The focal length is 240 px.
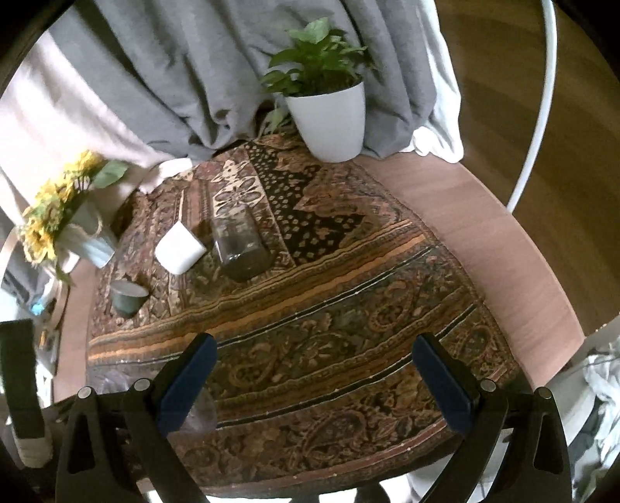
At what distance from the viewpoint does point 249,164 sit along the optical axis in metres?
0.49

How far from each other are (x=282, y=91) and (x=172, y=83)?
0.24 m

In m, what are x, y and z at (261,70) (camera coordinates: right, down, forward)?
(-0.110, -0.415, 0.371)

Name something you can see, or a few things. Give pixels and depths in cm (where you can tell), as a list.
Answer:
- cup [199,413]: 22.2 cm
- yellow flower vase [83,235]
- cloth [329,309]: 27.0 cm
- white plant pot [327,116]: 33.1 cm

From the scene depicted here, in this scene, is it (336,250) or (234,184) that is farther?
(234,184)

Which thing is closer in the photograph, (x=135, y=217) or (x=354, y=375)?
(x=354, y=375)

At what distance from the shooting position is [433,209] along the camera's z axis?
322 mm

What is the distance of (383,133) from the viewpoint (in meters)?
0.38

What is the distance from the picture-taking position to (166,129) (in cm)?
37.6

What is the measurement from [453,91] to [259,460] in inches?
23.85

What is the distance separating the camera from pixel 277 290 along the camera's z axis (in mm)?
298

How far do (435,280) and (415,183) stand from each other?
0.19 m

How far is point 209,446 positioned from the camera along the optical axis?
0.20 meters

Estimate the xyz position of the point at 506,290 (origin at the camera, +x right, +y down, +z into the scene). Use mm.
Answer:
(245, 32, 228)

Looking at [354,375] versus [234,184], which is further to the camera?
[234,184]

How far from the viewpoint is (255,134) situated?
0.47 metres

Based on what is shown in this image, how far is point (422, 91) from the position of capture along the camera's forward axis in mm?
293

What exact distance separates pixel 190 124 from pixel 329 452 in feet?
1.98
